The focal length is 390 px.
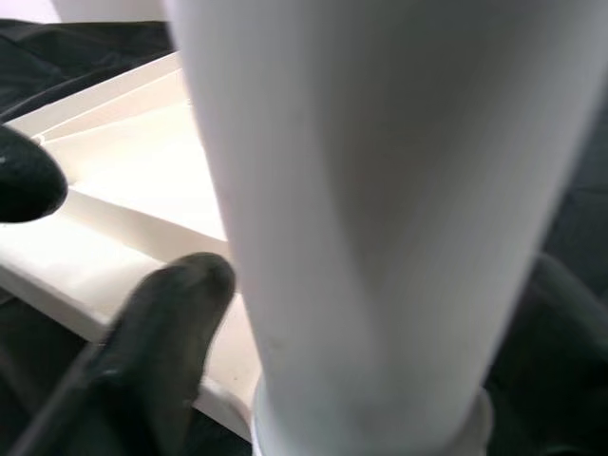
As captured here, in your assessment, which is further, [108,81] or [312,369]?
[108,81]

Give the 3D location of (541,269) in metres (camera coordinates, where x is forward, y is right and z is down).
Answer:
(0.070, 0.044, 0.008)

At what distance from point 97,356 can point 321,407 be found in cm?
3.6

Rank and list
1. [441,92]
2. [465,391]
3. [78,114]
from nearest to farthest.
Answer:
[441,92] → [465,391] → [78,114]

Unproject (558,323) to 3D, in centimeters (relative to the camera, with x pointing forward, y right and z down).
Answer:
(6.3, 4.2, 1.6)

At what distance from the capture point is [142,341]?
0.200ft

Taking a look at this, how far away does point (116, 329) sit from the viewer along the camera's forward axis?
0.208 ft

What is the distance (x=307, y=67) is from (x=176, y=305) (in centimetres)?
4.7

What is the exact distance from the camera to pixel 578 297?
2.58 inches

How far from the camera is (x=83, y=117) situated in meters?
0.264

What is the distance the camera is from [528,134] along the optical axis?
0.068 metres

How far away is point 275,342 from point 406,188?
34 mm

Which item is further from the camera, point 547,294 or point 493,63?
point 547,294

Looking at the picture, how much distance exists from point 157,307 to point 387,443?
0.149ft

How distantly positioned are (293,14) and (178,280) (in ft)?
0.173

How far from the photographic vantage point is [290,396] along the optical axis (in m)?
0.068

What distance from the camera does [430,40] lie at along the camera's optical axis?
1.59 inches

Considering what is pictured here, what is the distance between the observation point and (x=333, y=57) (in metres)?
0.042

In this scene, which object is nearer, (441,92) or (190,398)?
(441,92)

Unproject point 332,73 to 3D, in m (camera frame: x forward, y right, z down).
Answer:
(0.043, 0.003, -0.017)

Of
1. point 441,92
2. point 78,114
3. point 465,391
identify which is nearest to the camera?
point 441,92

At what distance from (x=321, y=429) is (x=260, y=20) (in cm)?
6.3

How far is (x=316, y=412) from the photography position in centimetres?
6.5
